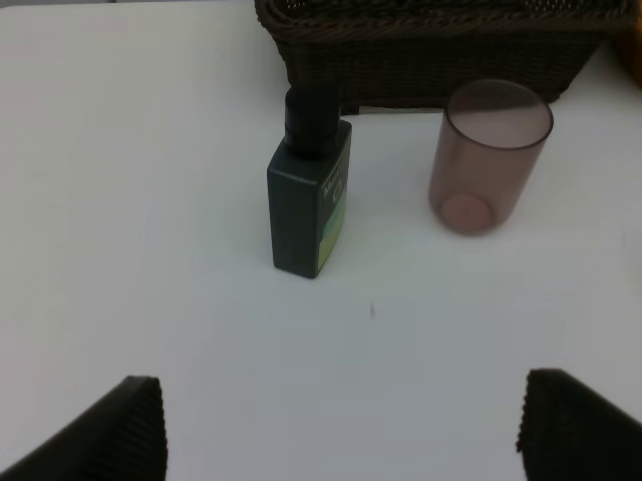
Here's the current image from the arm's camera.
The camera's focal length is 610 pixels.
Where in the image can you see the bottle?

(309, 195)

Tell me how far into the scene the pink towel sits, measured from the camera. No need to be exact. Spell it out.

No pink towel visible

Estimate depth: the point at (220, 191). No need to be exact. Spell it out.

Forty-seven centimetres

